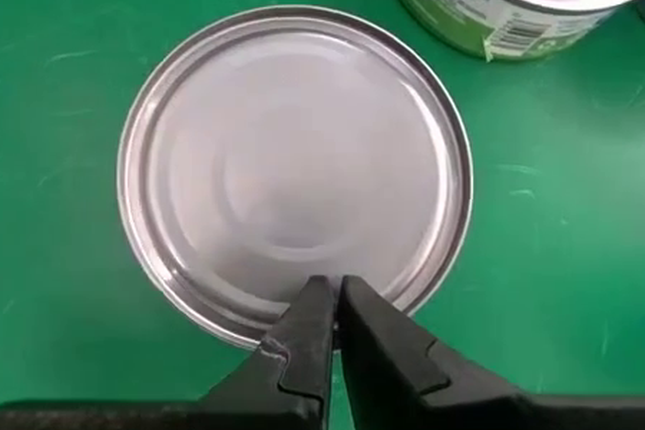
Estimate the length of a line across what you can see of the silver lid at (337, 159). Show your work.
Physical size ≈ 10.2 cm
Opposite edges: (120, 206), (463, 132)
Size in pixels = √((463 - 120)² + (206 - 132)²) = 351 px
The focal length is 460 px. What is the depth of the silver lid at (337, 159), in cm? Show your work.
Depth = focal length × physical size / size in pixels = 460 × 10.2 / 351 = 13.4 cm
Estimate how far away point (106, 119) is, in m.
0.149
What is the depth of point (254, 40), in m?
0.133
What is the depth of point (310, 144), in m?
0.135
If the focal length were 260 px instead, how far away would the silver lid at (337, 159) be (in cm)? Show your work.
Depth = focal length × physical size / size in pixels = 260 × 10.2 / 351 = 7.6 cm
